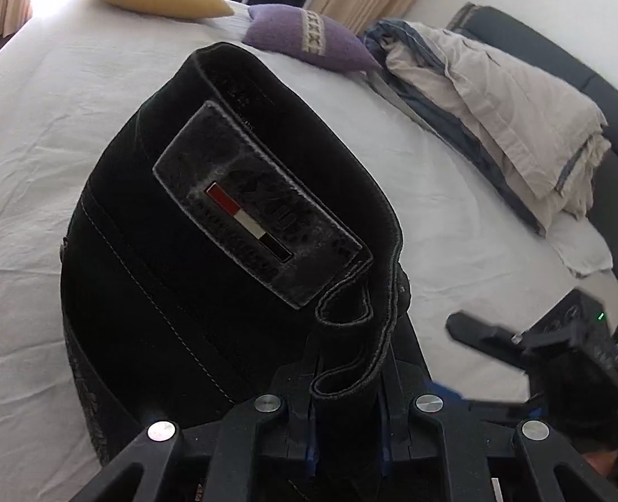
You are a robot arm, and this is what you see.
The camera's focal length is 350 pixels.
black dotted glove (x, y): Can't see any black dotted glove.
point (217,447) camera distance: 0.064 metres.
